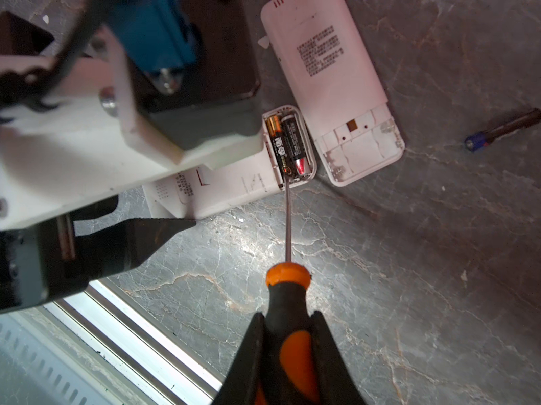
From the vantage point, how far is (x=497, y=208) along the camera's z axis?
0.150 m

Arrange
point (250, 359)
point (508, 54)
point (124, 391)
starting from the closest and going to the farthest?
point (250, 359)
point (508, 54)
point (124, 391)

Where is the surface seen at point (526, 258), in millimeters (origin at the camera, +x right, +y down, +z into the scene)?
(180, 37, 150)

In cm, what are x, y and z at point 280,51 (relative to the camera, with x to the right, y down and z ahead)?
(0.7, -9.7, 15.3)

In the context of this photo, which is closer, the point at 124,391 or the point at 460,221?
the point at 460,221

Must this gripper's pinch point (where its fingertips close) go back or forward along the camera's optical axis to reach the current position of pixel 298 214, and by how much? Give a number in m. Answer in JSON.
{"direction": "forward", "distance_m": 0.083}

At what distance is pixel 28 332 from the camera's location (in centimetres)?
23.9

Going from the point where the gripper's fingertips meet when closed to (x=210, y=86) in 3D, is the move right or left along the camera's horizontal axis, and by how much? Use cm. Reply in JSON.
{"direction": "left", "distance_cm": 1.9}

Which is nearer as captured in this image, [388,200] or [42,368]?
[388,200]

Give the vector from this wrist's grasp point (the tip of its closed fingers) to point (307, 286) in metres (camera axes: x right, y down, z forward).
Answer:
(0.011, -0.015, 0.001)

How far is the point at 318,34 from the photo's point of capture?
0.145 meters

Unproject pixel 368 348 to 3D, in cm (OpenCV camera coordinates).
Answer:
(7.8, 10.8, 17.9)

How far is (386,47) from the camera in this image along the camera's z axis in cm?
15.3

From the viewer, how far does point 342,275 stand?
17.7 cm

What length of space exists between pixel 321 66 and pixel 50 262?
0.164 metres

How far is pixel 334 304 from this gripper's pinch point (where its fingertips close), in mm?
101

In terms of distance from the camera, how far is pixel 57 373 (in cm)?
23.7

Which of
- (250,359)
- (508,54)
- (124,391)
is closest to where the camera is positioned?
(250,359)

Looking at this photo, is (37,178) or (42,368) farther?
(42,368)

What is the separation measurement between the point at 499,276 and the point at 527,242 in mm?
29

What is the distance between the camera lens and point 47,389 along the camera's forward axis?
24.2cm

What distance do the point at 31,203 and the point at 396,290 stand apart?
0.205 m

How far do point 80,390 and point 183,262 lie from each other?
0.165 m

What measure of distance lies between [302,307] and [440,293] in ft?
0.464

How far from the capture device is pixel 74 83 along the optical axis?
58 mm

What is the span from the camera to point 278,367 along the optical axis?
6.7 cm

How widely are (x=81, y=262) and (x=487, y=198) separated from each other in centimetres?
24.0
